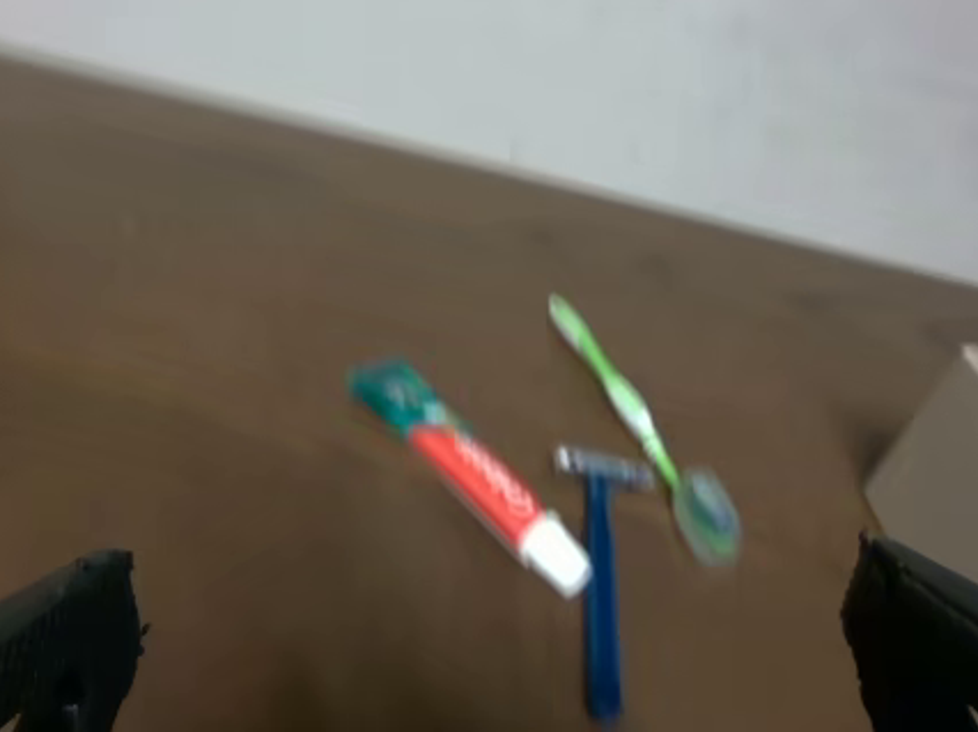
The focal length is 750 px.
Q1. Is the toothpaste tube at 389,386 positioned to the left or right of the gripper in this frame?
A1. left

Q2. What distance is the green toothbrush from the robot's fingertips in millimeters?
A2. 243

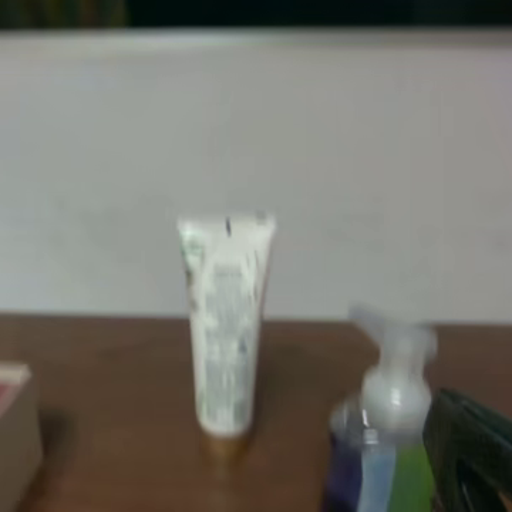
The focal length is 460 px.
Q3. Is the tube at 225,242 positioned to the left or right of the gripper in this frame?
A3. right

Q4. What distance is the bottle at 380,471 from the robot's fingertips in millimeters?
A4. 248

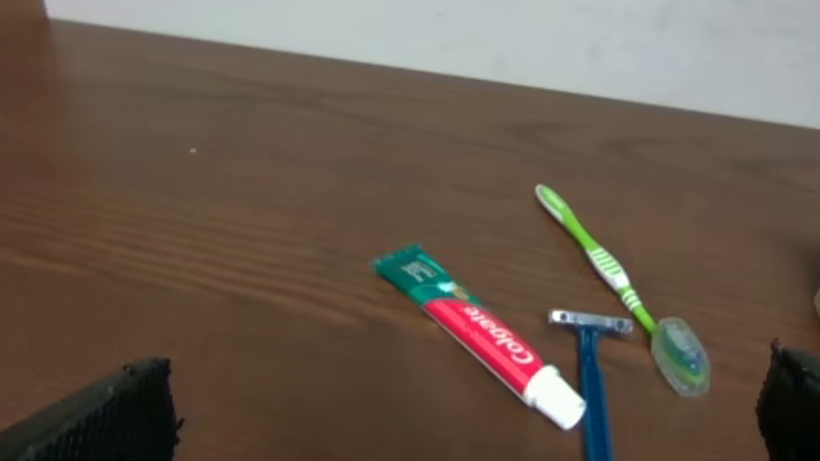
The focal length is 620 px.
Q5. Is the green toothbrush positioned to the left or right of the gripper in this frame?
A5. right

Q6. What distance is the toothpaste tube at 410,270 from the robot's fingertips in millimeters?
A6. 259

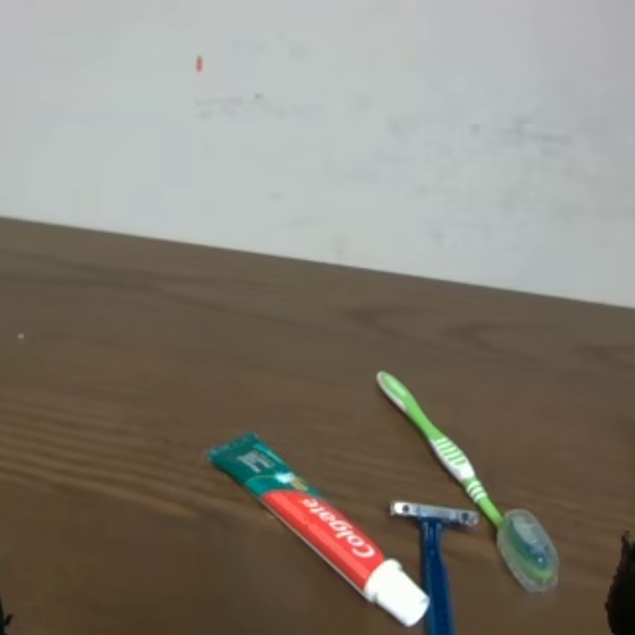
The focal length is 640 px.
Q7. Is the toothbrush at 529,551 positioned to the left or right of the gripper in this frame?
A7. right

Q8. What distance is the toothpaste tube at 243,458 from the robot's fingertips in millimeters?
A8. 261

